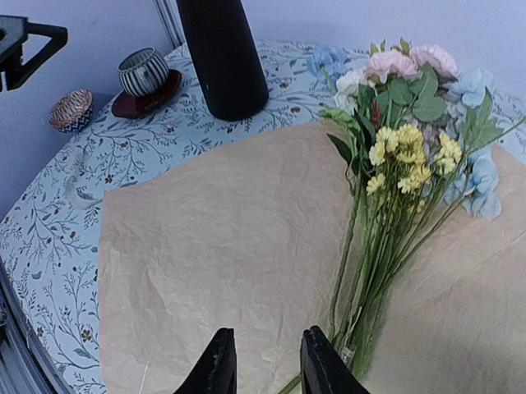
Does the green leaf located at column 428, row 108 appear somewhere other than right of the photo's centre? no
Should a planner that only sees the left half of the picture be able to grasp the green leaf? no
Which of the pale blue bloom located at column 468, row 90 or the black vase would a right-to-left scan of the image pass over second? the black vase
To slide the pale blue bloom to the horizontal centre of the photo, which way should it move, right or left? left
